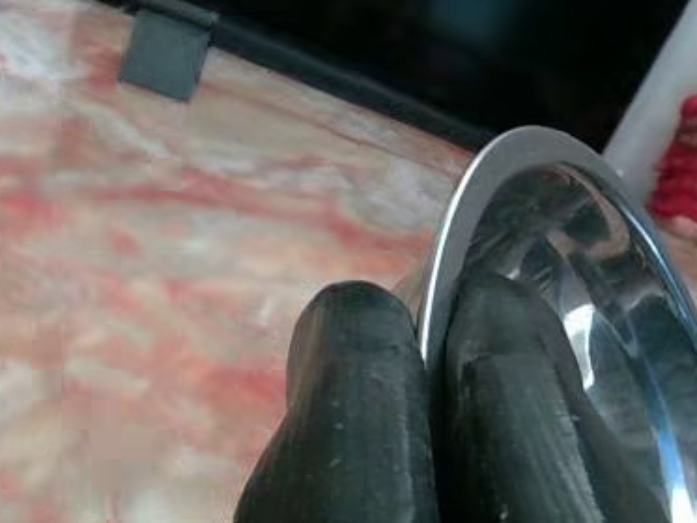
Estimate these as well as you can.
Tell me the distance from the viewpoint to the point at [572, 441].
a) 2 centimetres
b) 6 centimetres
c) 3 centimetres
b
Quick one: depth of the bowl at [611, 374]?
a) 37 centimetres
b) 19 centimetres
b
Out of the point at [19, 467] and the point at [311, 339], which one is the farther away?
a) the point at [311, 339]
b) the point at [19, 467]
b
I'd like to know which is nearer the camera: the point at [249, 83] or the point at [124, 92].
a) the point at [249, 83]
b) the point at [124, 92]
b
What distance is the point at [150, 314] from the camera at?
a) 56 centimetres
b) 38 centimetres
b
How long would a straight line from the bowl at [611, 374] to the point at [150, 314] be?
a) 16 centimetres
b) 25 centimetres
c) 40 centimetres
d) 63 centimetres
b
